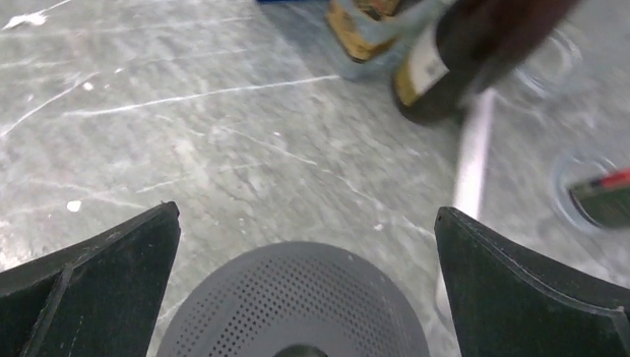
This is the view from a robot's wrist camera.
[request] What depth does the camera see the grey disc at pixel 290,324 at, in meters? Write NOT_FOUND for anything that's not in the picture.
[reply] About 0.317 m
